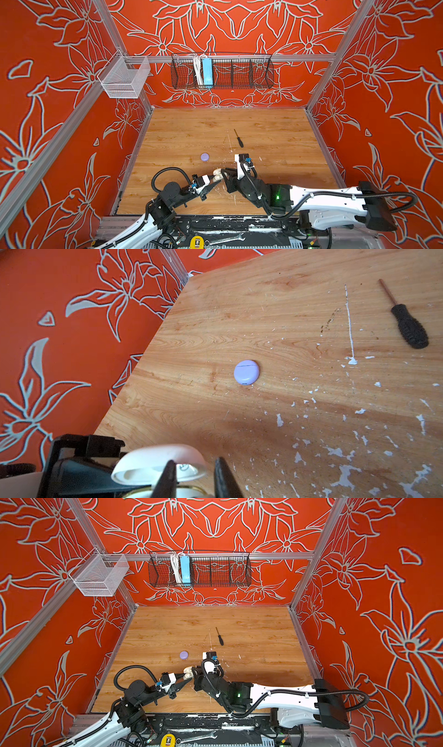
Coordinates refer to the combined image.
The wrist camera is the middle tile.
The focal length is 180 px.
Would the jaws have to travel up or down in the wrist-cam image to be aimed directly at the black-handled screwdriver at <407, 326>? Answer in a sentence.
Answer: The gripper should go up.
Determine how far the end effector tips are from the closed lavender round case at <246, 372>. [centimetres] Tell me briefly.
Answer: Close to 28.0 centimetres.
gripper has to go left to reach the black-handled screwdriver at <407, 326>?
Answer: no
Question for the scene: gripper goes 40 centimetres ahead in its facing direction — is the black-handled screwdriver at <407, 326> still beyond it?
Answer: no
